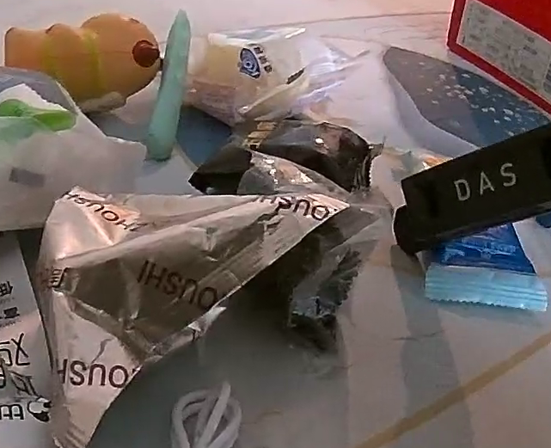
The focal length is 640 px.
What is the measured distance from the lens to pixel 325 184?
211 mm

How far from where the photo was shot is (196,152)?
0.984ft

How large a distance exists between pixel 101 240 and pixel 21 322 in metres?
0.046

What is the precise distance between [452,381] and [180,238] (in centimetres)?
10.6

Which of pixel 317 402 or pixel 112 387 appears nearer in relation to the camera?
pixel 112 387

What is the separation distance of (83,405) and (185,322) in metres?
0.036

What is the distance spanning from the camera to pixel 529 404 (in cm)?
20.7

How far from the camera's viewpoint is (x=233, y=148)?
259 millimetres

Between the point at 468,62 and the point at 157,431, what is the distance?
372mm

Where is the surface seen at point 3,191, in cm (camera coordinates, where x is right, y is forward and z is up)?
(-8.7, 19.5, 1.2)

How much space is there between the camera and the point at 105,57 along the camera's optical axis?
29.0cm

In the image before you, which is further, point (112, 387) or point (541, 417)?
point (541, 417)

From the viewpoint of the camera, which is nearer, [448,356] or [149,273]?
[149,273]

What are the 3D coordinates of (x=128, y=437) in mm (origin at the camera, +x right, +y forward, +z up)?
(-42, 175, -61)

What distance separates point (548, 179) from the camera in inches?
6.09

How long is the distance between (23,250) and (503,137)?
0.272 metres

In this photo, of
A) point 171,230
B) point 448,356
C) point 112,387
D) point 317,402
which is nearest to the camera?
point 112,387

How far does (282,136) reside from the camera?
0.260 meters

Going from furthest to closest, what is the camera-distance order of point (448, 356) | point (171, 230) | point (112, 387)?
point (448, 356) → point (171, 230) → point (112, 387)

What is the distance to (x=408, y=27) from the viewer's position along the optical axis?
19.33 inches

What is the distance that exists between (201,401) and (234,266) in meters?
0.044

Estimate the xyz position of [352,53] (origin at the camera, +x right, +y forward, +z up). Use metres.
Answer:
(0.054, 0.426, 0.116)

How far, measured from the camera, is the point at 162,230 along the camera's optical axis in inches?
6.80
